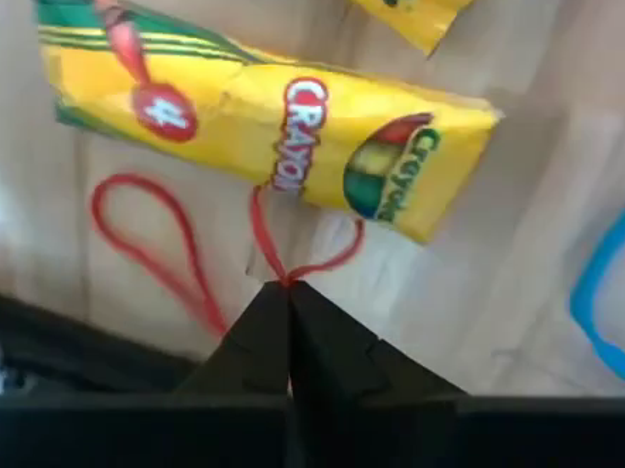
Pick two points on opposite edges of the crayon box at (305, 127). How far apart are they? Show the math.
Actual size ≈ 9.3 cm
Endpoints: (41, 49), (468, 176)
Size in the image = √((468 - 41)² + (176 - 49)²) = 445 px
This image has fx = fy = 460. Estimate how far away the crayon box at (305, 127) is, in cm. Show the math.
Depth = focal length × actual size / size in the image = 460 × 9.3 / 445 = 9.6 cm
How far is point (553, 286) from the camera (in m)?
0.11
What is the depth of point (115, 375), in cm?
15.0
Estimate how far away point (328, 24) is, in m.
0.10
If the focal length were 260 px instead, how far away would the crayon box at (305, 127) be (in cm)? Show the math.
Depth = focal length × actual size / size in the image = 260 × 9.3 / 445 = 5.4 cm
